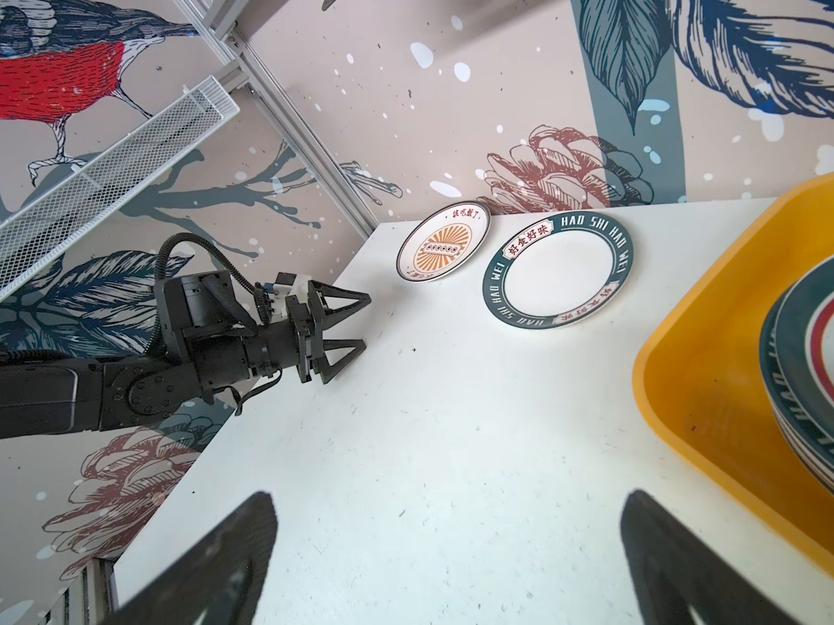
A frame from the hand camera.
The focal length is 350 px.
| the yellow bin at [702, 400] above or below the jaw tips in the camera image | Above |
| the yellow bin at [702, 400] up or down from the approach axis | Down |
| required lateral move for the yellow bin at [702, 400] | Right |
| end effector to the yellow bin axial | 15cm |
